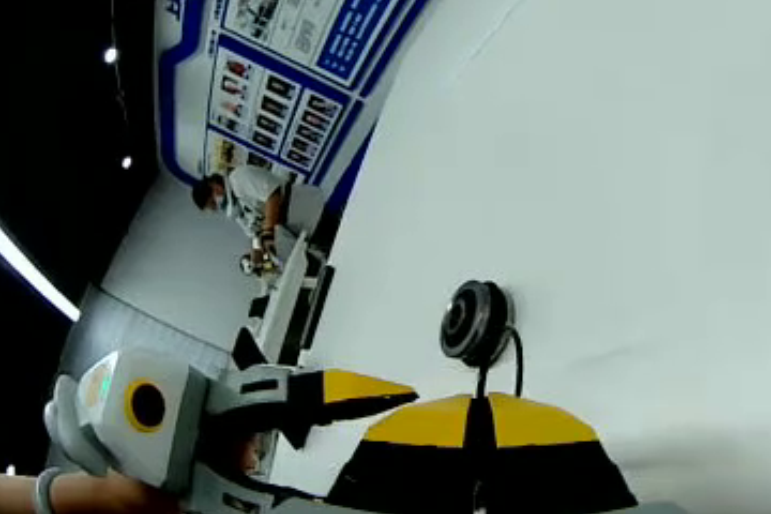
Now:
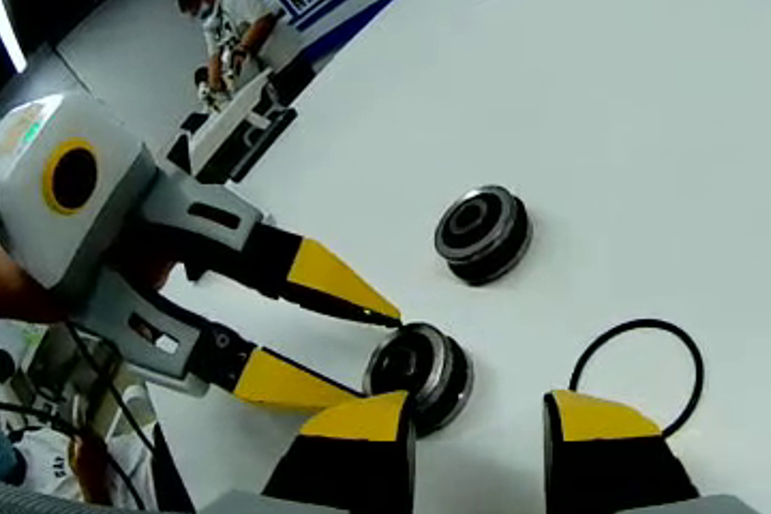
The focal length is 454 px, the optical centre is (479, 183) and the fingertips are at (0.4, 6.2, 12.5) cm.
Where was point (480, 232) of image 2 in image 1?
[467, 325]
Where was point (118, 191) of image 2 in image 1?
[185, 403]
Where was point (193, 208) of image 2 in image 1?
[243, 389]
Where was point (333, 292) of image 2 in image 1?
[357, 395]
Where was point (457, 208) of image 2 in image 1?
[449, 314]
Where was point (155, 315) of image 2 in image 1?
[241, 492]
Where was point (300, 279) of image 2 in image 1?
[333, 398]
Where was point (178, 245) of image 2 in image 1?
[246, 420]
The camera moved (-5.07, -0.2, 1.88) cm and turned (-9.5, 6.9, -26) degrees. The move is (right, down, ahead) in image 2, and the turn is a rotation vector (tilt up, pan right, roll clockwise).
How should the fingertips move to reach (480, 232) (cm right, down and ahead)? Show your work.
Match in image 1: (467, 325)
Lens distortion: small
Without the rotation = (467, 325) rotated by (9.5, -6.9, 26) degrees = (371, 219)
Disparity in x = 371 - 480 = -109 px
Pixels from centre = 371 - 479 = -108 px
Depth = (focal length * move right - pixels from centre * move ahead) / disparity = (454 * (-5.07) - (-108) * 1.88) / (-109) = (-2301.78 - (-203.04)) / (-109) = -2098.74 / (-109) = 19.3 cm
Right of the camera = (x - centre x) * depth / focal length = (480 - 479) * 19.3 / 454 = 0.0 cm
Down from the camera = (y - centre y) * depth / focal length = (232 - 183) * 19.3 / 454 = 2.1 cm
Offset = (right, down, depth) - fingertips = (0.0, 2.1, 19.3) - (0.4, 6.2, 12.5) = (-0.4, -4.1, 6.8) cm
If I closed now, would that point be between the fingertips? no
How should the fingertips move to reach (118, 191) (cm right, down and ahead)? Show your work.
Match in image 1: (185, 403)
Lens distortion: too large to triangulate
Estimated depth ~ 13.2 cm
Right of the camera ~ -13.7 cm
Down from the camera ~ 0.3 cm
Offset = (right, down, depth) - fingertips = (-13.7, 0.3, 13.2) - (0.4, 6.2, 12.5) = (-14.1, -5.9, 0.7) cm
If I closed now, would that point be between the fingertips? no
